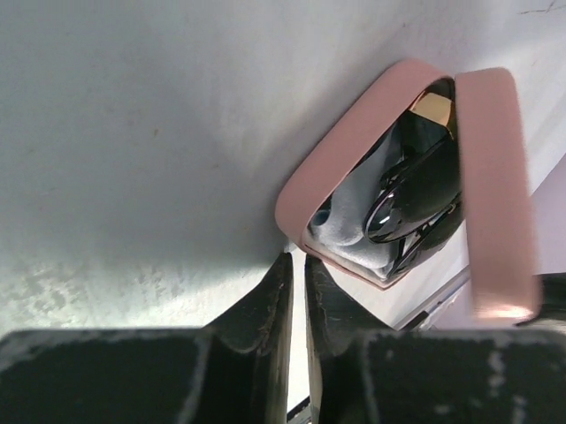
The depth at point (489, 118) is 0.094 metres.
Comparing point (449, 185) and point (29, 200), the smaller distance from the camera belongs to point (29, 200).
The straight-line distance between point (449, 185) and point (80, 147) is 0.120 metres.
